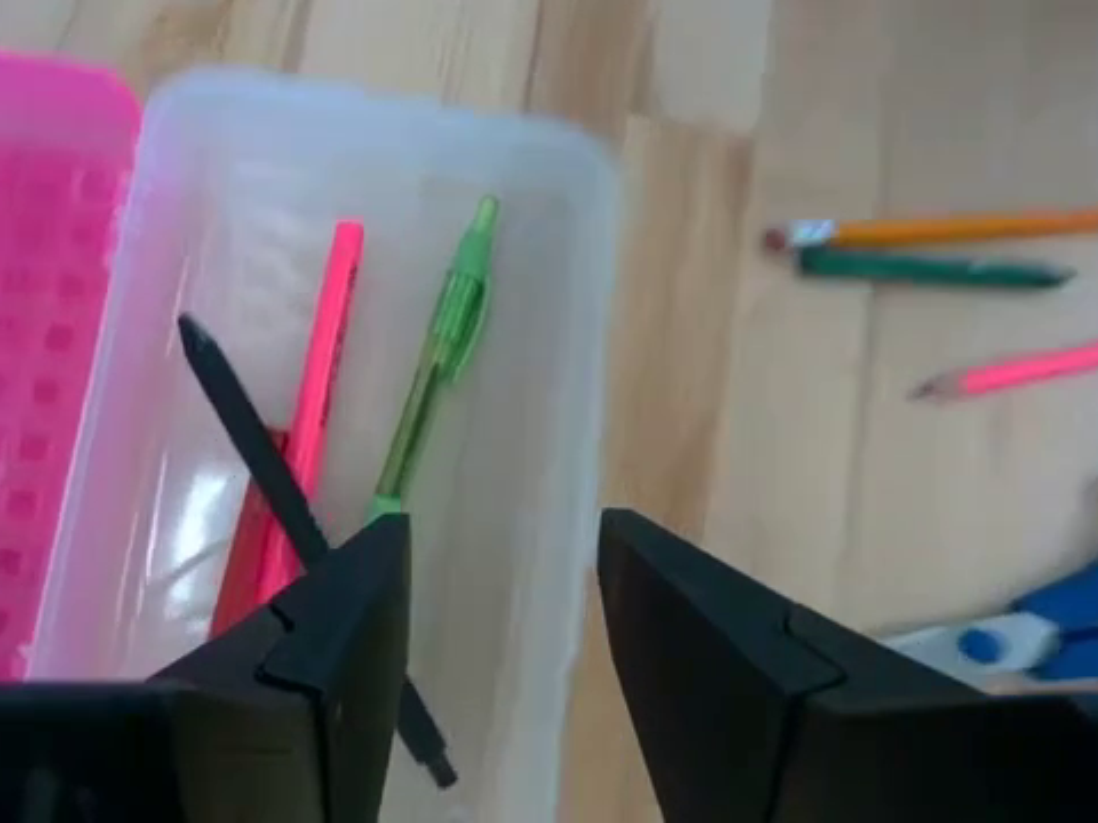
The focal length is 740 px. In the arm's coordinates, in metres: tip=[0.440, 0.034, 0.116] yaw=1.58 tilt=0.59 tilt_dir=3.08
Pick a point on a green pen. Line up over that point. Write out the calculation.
Green pen: at (438, 344)
Spot straight below the gripper: (460, 575)
Error right in the picture ~ -0.007 m
Error up in the picture ~ 0.068 m
Picture right, in the arm's axes = (cos(yaw), sin(yaw)) = (cos(1.58), sin(1.58)) = (-0.009, 1.000)
Picture up, in the arm's axes = (-sin(yaw), cos(yaw)) = (-1.000, -0.009)
Move = error right * picture right + error up * picture up = -0.007 * (-0.009, 1.000) + 0.068 * (-1.000, -0.009) = (-0.068, -0.008) m
New position = tip + move = (0.440, 0.034) + (-0.068, -0.008) = (0.372, 0.026) m
Distance to move = sqrt((-0.068)**2 + (-0.008)**2) = 0.068 m
Lined up before the move (within 0.02 m)? 0.068 >= 0.02, so no
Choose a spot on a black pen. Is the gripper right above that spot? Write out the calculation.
Black pen: at (252, 449)
Spot straight below the gripper: (460, 575)
Error right in the picture ~ -0.061 m
Error up in the picture ~ 0.035 m
Picture right, in the arm's axes = (cos(yaw), sin(yaw)) = (cos(1.58), sin(1.58)) = (-0.009, 1.000)
Picture up, in the arm's axes = (-sin(yaw), cos(yaw)) = (-1.000, -0.009)
Move = error right * picture right + error up * picture up = -0.061 * (-0.009, 1.000) + 0.035 * (-1.000, -0.009) = (-0.034, -0.061) m
New position = tip + move = (0.440, 0.034) + (-0.034, -0.061) = (0.406, -0.027) m
Distance to move = sqrt((-0.034)**2 + (-0.061)**2) = 0.070 m
Lined up (within 0.02 m)? 0.070 >= 0.02, so no
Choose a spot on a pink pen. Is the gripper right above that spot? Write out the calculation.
Pink pen: at (303, 392)
Spot straight below the gripper: (460, 575)
Error right in the picture ~ -0.047 m
Error up in the picture ~ 0.051 m
Picture right, in the arm's axes = (cos(yaw), sin(yaw)) = (cos(1.58), sin(1.58)) = (-0.009, 1.000)
Picture up, in the arm's axes = (-sin(yaw), cos(yaw)) = (-1.000, -0.009)
Move = error right * picture right + error up * picture up = -0.047 * (-0.009, 1.000) + 0.051 * (-1.000, -0.009) = (-0.051, -0.047) m
New position = tip + move = (0.440, 0.034) + (-0.051, -0.047) = (0.389, -0.013) m
Distance to move = sqrt((-0.051)**2 + (-0.047)**2) = 0.069 m
Lined up (within 0.02 m)? 0.069 >= 0.02, so no
